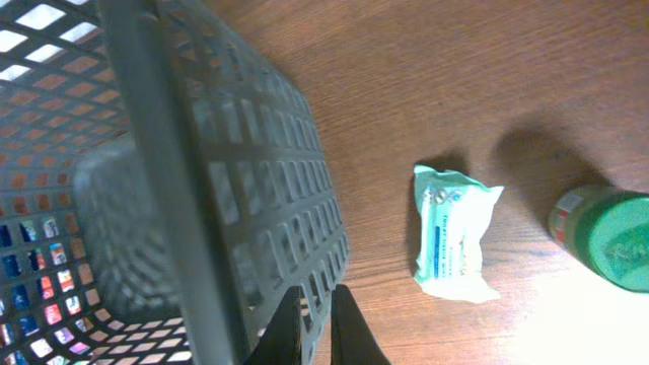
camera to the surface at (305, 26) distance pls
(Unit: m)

Looks like 0.362 metres.

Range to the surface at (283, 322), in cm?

Around 7.1 centimetres.

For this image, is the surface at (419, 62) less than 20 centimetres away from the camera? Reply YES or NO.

NO.

